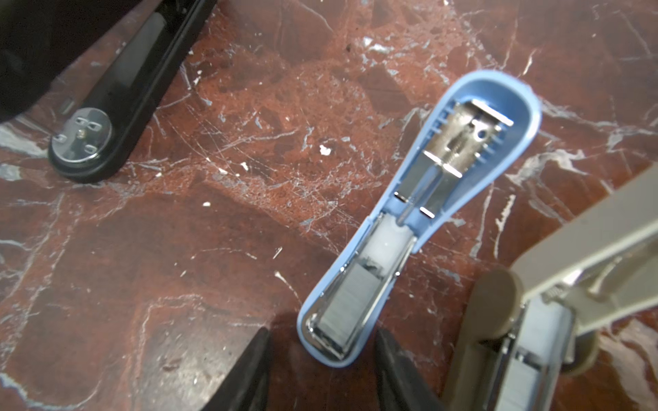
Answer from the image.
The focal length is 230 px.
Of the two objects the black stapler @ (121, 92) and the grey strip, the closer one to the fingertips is the grey strip.
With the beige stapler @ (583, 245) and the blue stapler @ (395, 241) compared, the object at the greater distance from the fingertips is the beige stapler.
